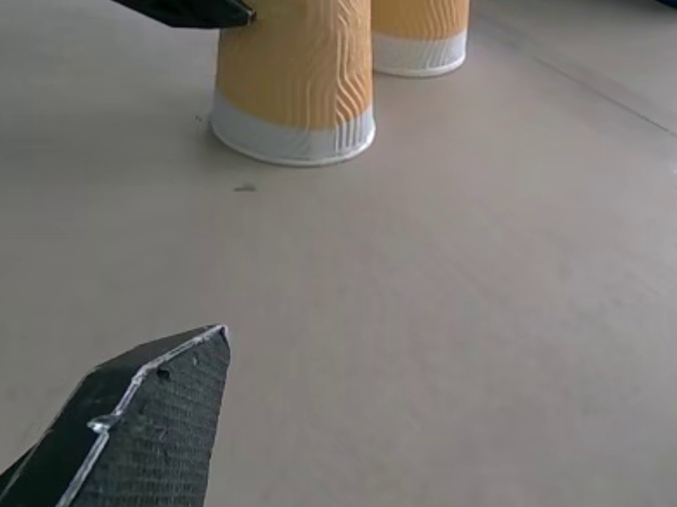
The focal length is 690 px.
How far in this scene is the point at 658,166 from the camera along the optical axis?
0.31m

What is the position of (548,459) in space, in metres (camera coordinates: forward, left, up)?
(0.188, -0.060, -0.059)

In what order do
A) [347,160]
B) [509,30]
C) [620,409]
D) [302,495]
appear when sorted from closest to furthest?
[302,495]
[620,409]
[347,160]
[509,30]

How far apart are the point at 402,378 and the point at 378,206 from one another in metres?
0.09

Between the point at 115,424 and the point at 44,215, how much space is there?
0.20m

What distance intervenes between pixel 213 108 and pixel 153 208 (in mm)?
63

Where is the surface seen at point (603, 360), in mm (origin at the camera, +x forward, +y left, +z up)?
(217, -88, -36)

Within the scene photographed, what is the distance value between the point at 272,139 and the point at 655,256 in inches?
6.39

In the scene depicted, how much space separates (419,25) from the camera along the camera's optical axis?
0.35m

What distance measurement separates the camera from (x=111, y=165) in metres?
0.28

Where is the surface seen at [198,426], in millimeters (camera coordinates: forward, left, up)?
(92, 18, -23)

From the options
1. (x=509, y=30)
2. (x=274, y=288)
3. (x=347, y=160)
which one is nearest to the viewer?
(x=274, y=288)

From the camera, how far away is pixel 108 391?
0.247 feet

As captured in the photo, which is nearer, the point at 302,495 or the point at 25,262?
the point at 302,495

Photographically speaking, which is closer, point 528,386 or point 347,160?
point 528,386

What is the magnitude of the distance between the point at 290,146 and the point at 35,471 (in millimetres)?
233

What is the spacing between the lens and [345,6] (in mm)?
267

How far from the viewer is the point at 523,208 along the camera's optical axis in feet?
0.91

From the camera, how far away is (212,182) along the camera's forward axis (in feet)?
0.91

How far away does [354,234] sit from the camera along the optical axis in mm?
258

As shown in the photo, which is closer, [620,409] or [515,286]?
[620,409]

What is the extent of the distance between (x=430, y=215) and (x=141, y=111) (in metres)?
0.14

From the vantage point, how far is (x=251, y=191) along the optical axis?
27.4 centimetres
